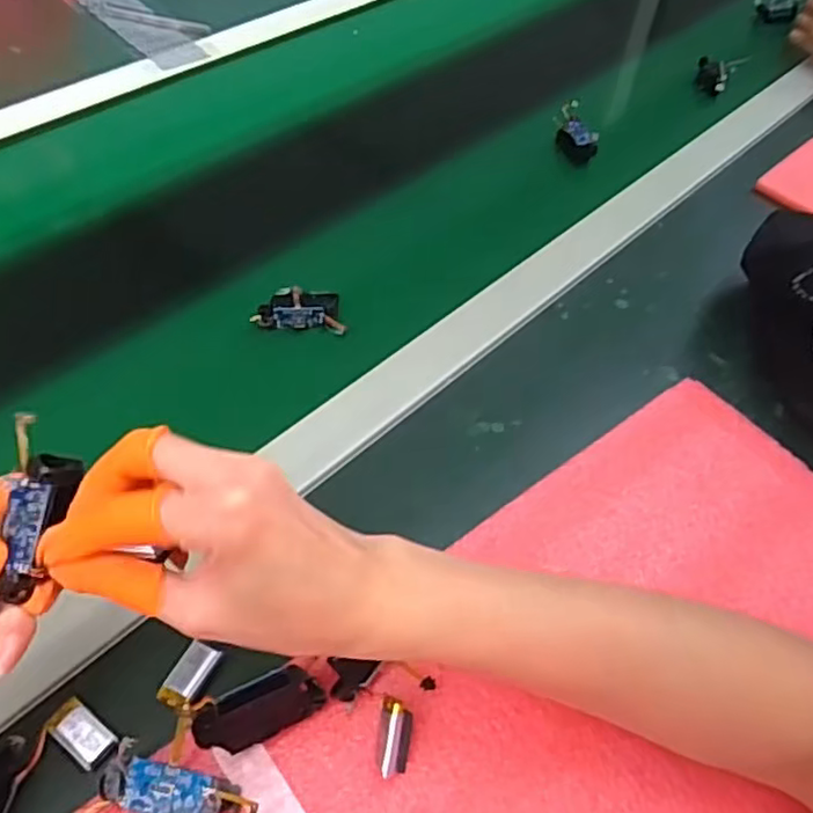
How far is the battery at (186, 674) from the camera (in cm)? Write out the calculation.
Opposite edges: (212, 644), (169, 706)
Actual size ≈ 3.5 cm
Apparent size = √((212 − 169)² + (706 − 644)²) = 75 px
Focal length ≈ 730 px
Distance from the camera = focal length × actual size ÷ apparent size = 730 × 3.5 ÷ 75 = 34.1 cm
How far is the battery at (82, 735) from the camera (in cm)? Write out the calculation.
Opposite edges: (57, 710), (106, 759)
Actual size ≈ 3.1 cm
Apparent size = √((106 − 57)² + (759 − 710)²) = 69 px
Distance from the camera = focal length × actual size ÷ apparent size = 730 × 3.1 ÷ 69 = 32.8 cm
